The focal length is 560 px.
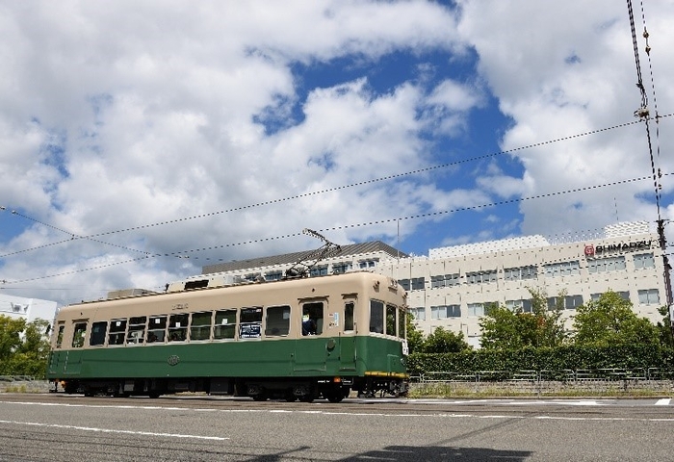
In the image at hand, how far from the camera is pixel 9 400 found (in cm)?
1617

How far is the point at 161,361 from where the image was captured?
1719 cm

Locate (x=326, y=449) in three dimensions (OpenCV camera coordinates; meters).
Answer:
(-0.11, 2.31, 5.97)

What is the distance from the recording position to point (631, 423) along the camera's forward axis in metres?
7.43

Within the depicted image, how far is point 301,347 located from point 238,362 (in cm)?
214

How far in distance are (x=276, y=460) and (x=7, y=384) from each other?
1528 inches

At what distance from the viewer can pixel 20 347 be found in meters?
55.6

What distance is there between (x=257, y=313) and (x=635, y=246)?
1974 inches

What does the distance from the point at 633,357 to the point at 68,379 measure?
2282 centimetres

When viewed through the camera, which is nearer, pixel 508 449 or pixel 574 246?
pixel 508 449

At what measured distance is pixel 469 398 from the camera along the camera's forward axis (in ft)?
59.5

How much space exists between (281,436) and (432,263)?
60670 millimetres

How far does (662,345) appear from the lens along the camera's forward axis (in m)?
23.9

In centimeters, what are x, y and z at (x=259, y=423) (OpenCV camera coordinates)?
(-116, 289, 844)

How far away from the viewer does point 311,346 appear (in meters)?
14.4

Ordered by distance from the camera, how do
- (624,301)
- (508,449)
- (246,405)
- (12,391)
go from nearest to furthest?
(508,449)
(246,405)
(12,391)
(624,301)

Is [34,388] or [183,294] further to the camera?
[34,388]

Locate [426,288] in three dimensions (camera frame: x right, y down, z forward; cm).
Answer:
(1045, 672, 6606)

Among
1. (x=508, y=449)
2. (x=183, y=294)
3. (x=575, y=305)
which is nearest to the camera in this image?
(x=508, y=449)

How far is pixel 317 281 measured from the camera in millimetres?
15031

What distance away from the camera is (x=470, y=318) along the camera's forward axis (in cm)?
6206

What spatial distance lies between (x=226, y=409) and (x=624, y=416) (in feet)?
23.3

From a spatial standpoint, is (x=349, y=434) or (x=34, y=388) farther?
(x=34, y=388)
